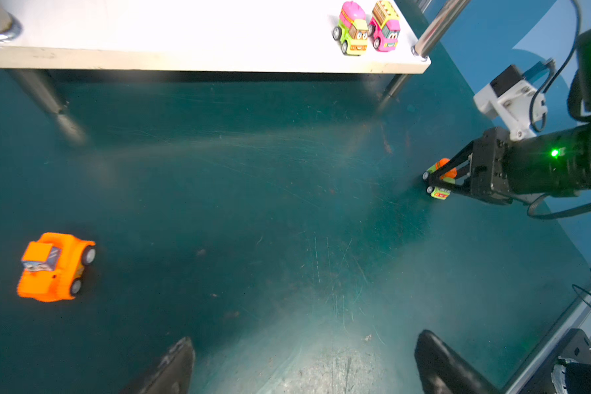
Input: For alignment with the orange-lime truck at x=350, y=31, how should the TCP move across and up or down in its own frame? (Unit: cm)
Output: 6.0 cm to the right / 15.2 cm up
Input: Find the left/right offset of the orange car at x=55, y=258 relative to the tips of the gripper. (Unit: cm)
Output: 16.8 cm to the left
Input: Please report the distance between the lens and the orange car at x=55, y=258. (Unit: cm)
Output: Approximately 15.2 cm
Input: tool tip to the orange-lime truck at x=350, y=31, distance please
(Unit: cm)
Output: Approximately 30.9 cm
